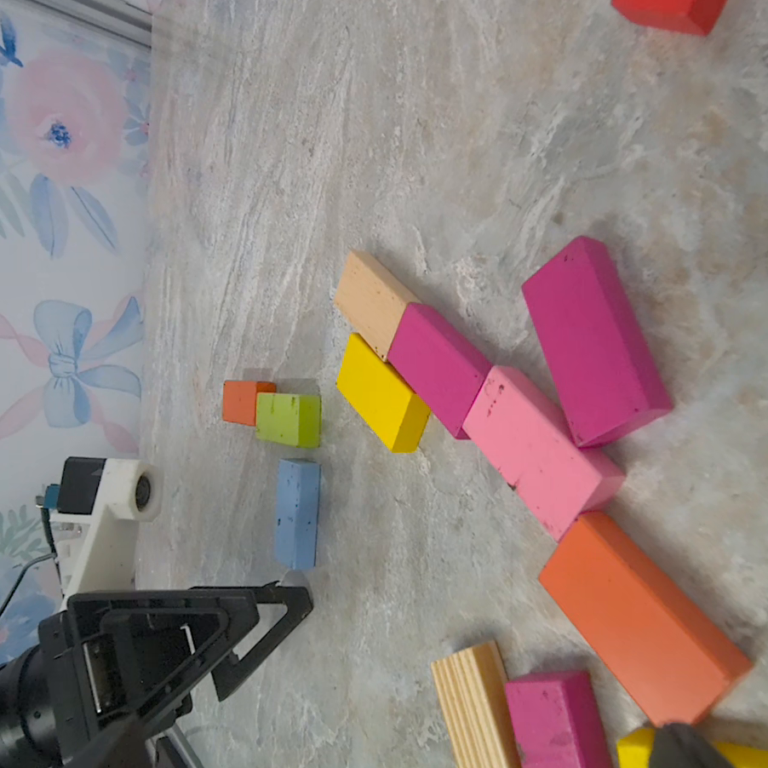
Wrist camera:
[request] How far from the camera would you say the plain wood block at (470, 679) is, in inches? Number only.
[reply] 9.0
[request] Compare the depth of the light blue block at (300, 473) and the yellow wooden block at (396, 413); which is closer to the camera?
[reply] yellow wooden block
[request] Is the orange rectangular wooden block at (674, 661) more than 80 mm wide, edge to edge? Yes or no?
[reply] No.
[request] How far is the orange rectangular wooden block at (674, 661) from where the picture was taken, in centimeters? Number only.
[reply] 16.4
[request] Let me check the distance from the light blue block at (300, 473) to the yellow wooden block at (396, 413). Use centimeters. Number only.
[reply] 9.8
